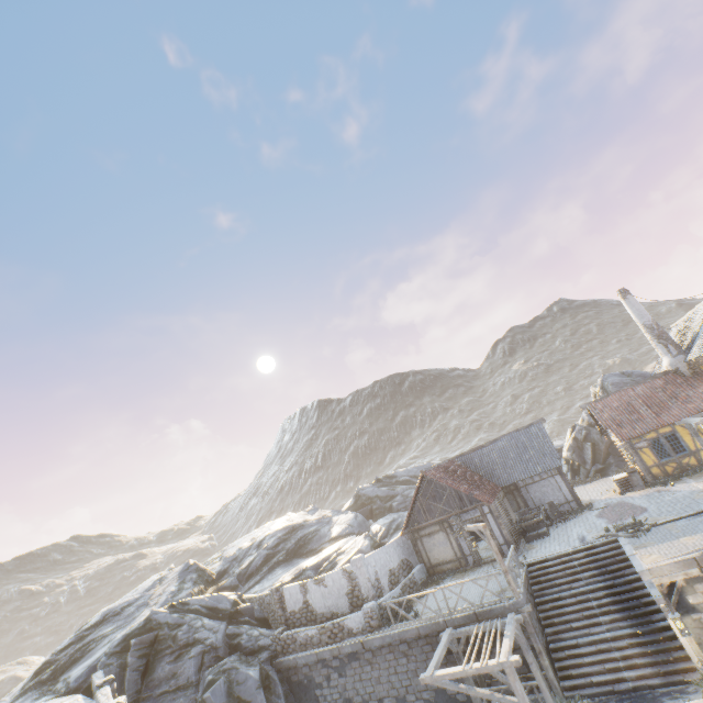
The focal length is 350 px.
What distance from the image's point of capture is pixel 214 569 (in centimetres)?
3200

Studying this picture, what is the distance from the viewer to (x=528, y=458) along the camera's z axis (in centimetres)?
2492

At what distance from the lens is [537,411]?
78.6 m

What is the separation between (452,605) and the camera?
16.7 m

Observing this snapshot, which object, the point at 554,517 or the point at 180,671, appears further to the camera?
the point at 554,517

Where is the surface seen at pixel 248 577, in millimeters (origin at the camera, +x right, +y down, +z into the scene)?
(-8473, 18623, 29000)

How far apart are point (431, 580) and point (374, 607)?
5328mm

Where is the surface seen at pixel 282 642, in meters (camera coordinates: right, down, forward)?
(-3.81, 16.14, 19.53)

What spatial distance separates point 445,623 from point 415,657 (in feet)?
7.45

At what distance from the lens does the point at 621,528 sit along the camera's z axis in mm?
16969

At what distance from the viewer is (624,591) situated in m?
14.6

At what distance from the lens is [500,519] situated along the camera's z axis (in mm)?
20562

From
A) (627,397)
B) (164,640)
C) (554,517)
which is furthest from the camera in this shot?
(627,397)

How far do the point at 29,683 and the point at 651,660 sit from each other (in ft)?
118

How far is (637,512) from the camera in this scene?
1848 cm

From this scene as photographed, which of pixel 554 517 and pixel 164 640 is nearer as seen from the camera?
pixel 164 640

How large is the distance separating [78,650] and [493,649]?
88.5 feet

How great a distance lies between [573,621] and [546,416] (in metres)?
66.5

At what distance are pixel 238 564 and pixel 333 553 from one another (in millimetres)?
9500

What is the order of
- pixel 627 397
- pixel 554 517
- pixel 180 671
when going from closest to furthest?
1. pixel 180 671
2. pixel 554 517
3. pixel 627 397

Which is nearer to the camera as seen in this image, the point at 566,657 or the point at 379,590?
the point at 566,657

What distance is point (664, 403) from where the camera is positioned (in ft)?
74.9

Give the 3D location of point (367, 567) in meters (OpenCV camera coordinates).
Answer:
(0.88, 11.90, 19.38)
